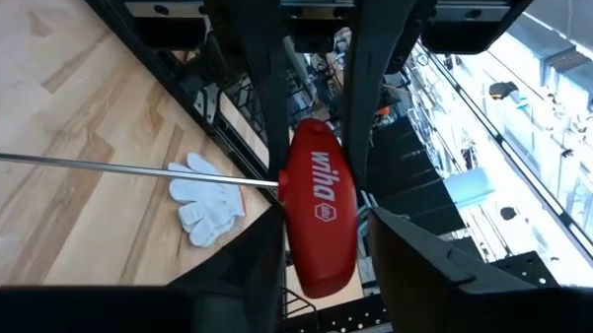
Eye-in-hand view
[request] depth of pixel 419,281
I need it in cm.
[reply] Approximately 7.0 centimeters.
[request] Give me the range from the camera to pixel 533,132. I need it in cm.
[reply] Approximately 398.3 centimeters.
[request] what is distance of pixel 206,61 to the camera
I need it in cm.
[reply] Approximately 55.4 centimeters.
[request] Depth check: is pixel 367,111 in front of pixel 495,93 from the camera's point of view? (Y/N)
[reply] Y.
[request] What distance separates pixel 529,217 from the camera, in cm?
[reply] Approximately 398.4 centimeters.
